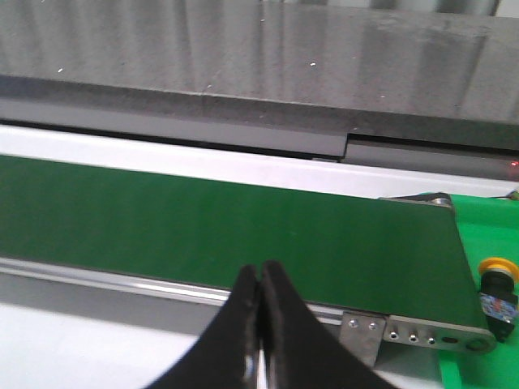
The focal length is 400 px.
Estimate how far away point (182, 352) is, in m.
0.37
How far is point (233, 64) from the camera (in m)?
0.70
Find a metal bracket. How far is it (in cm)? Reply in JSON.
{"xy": [362, 328], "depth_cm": 32.8}
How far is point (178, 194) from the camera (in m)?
0.44
